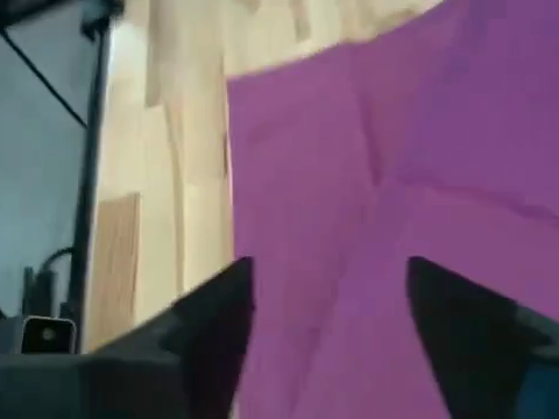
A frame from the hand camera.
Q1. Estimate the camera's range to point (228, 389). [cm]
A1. 8.1 centimetres.

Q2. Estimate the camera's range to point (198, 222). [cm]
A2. 31.0 centimetres.

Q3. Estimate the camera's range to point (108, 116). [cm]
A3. 39.3 centimetres.

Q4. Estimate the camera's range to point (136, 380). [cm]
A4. 4.3 centimetres.

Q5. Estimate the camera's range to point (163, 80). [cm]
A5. 38.4 centimetres.

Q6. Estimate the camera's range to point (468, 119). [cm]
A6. 26.4 centimetres.

